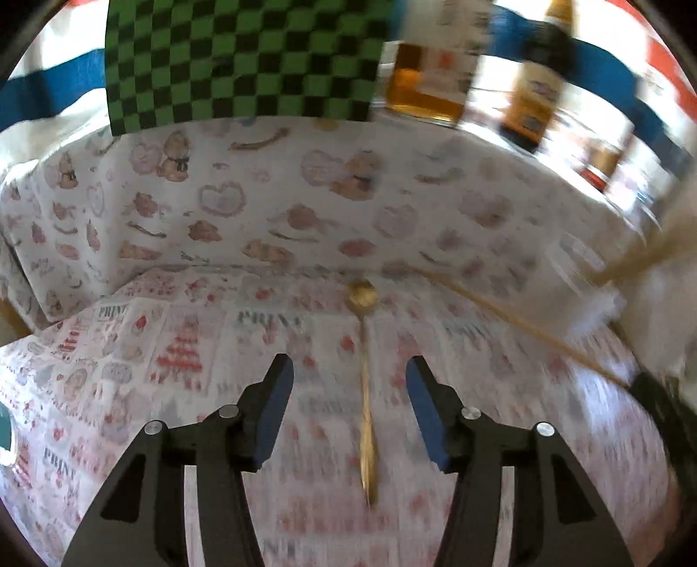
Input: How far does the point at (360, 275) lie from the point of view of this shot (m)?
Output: 0.252 m
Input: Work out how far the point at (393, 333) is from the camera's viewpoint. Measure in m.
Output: 0.214 m
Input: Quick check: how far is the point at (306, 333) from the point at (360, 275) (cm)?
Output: 8.2 cm
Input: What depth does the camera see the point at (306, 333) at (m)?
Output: 0.202 m
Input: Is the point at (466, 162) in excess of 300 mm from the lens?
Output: no
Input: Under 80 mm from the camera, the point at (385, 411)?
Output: no
